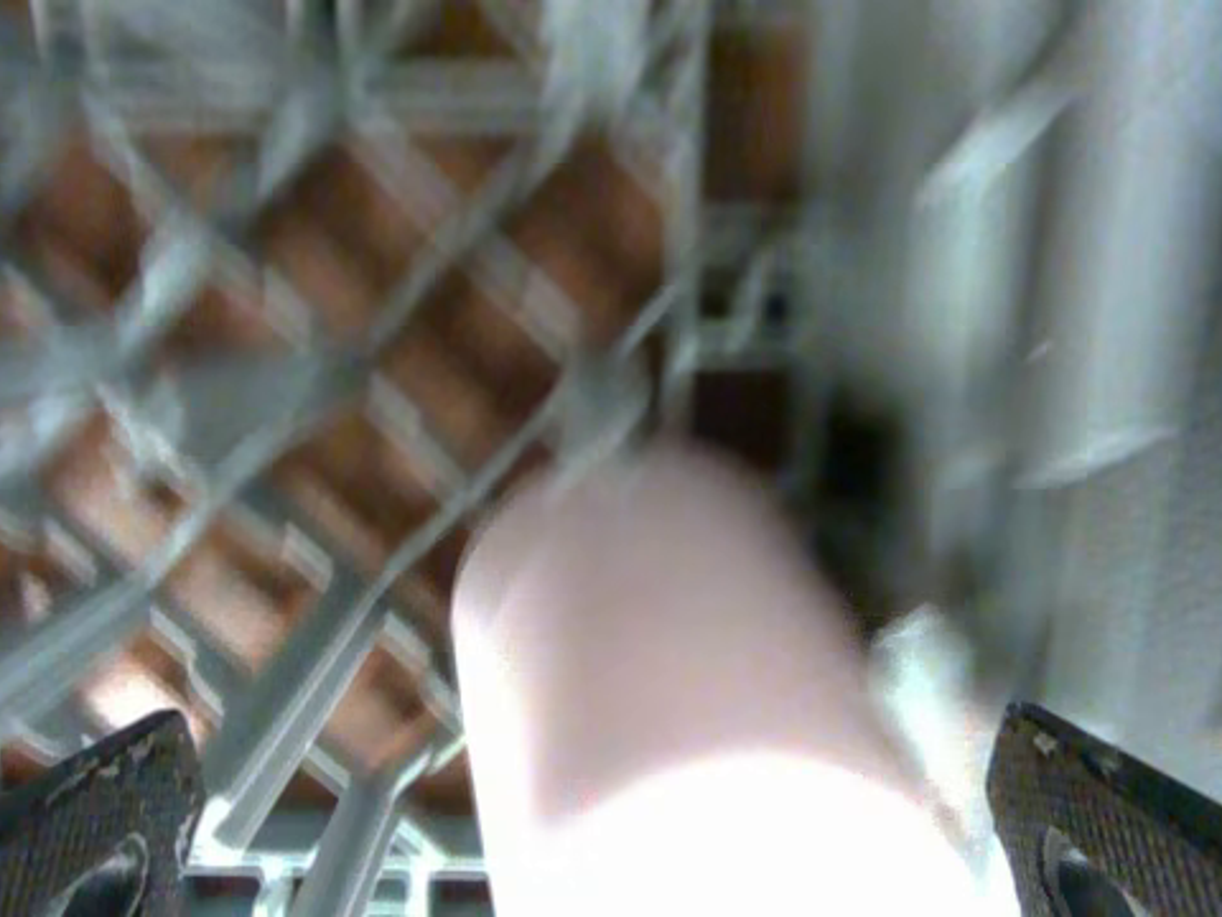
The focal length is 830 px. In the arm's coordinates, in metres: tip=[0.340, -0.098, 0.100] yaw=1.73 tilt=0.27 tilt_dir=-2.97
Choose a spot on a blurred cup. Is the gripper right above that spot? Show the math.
Blurred cup: at (673, 689)
Going straight down, the gripper lands at: (594, 687)
Gap right in the picture ≈ 0.010 m
Gap up in the picture ≈ 0.000 m
Picture right, in the arm's axes = (cos(yaw), sin(yaw)) = (cos(1.73), sin(1.73)) = (-0.159, 0.987)
Picture up, in the arm's axes = (-sin(yaw), cos(yaw)) = (-0.987, -0.159)
Move = gap right · picture right + gap up · picture up = 0.010 · (-0.159, 0.987) + 0.000 · (-0.987, -0.159) = (-0.002, 0.010) m
Goal = tip + move = (0.340, -0.098) + (-0.002, 0.010) = (0.338, -0.088) m
Length of the move = √((-0.002)² + 0.010²) = 0.010 m
Lined up (within 0.02 m)? 0.010 < 0.02, so yes
